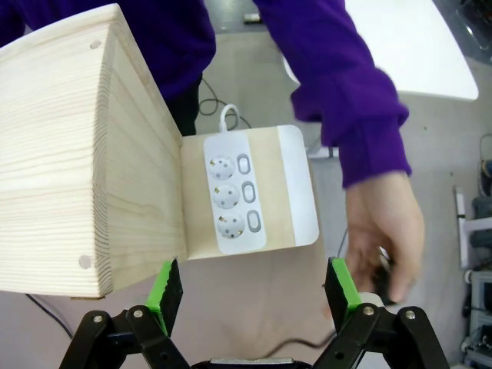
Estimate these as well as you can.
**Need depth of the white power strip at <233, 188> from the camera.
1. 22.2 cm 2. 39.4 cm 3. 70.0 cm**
2

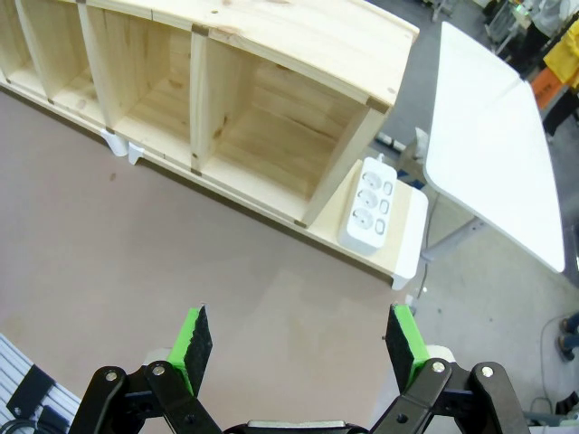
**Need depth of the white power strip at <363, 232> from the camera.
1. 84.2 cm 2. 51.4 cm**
2

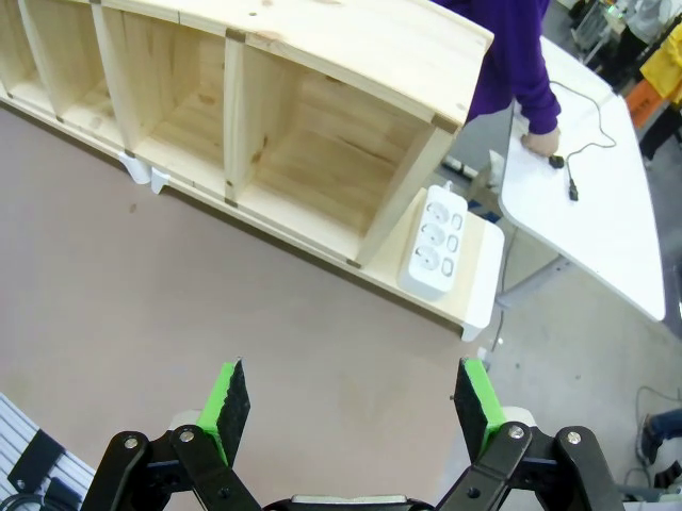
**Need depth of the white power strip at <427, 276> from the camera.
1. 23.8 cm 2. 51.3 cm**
2

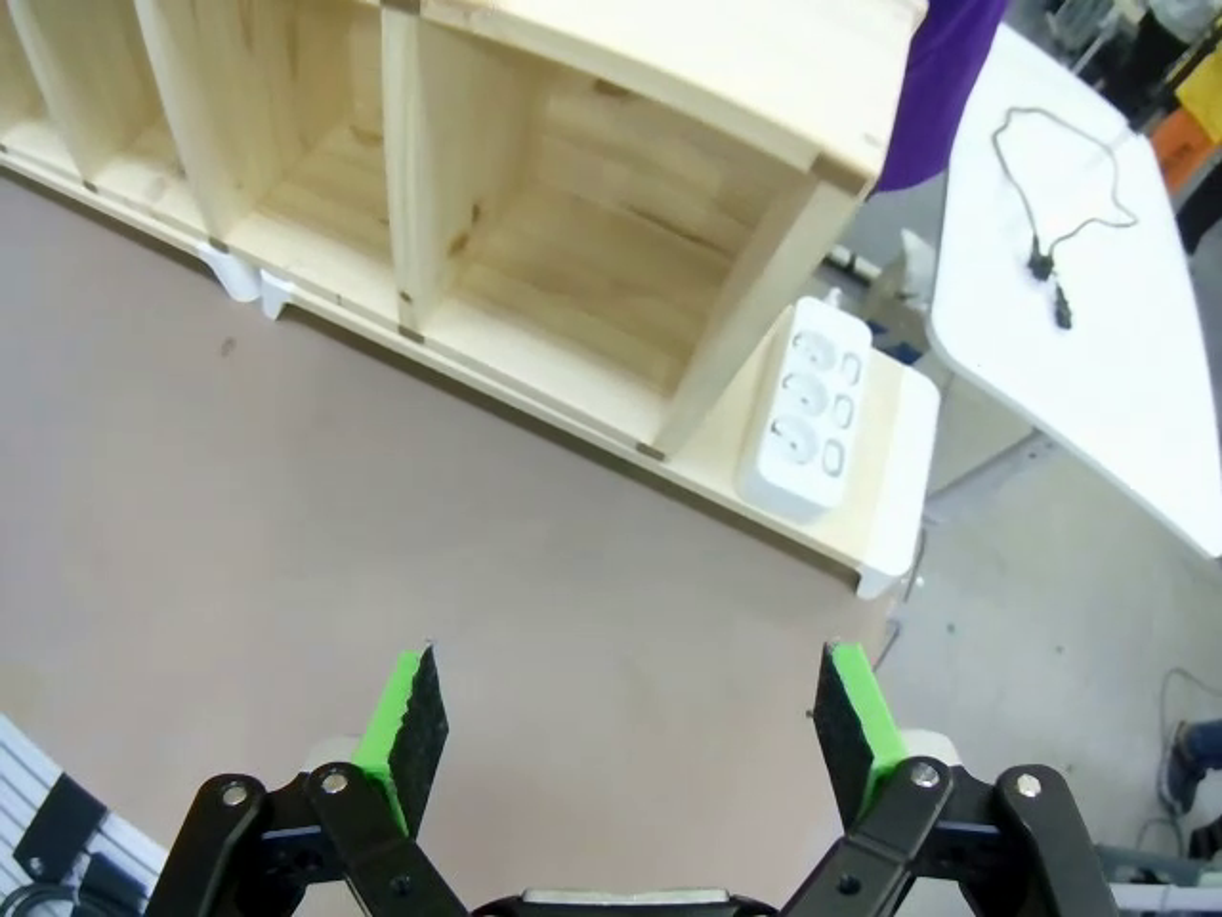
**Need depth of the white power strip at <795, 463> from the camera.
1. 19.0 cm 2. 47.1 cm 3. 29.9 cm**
2

